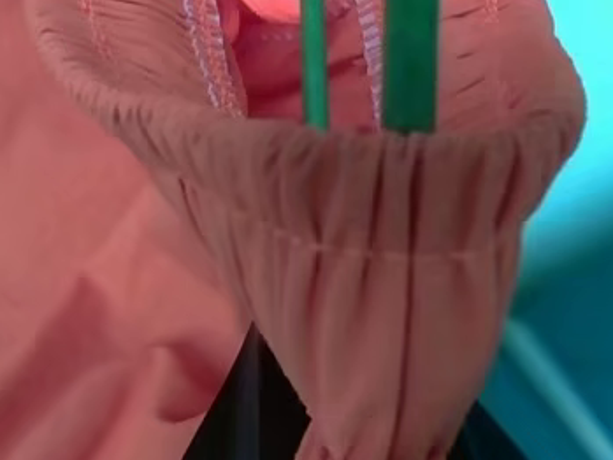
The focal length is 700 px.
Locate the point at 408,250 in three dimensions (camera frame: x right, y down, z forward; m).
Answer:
(0.008, 0.002, 0.056)

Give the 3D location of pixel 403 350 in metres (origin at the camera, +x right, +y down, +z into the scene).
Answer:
(0.008, 0.010, 0.057)

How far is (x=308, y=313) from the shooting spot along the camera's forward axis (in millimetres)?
57

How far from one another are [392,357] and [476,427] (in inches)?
0.60

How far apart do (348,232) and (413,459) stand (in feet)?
0.067

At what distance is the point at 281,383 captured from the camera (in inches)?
2.66

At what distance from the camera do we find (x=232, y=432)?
6.4 cm

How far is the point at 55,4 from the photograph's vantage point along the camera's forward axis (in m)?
0.089

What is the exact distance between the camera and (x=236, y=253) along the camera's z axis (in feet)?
0.197

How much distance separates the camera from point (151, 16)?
96 mm

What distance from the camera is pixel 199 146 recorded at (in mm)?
56

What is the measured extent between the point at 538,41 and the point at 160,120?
0.050 meters

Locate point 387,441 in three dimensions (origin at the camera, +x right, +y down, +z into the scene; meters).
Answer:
(0.007, 0.018, 0.058)

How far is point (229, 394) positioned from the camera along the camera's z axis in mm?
70

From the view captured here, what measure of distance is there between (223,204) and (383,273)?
0.014 metres

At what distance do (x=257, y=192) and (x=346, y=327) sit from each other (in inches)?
0.52

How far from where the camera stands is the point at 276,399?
0.215 feet

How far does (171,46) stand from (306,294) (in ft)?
0.174
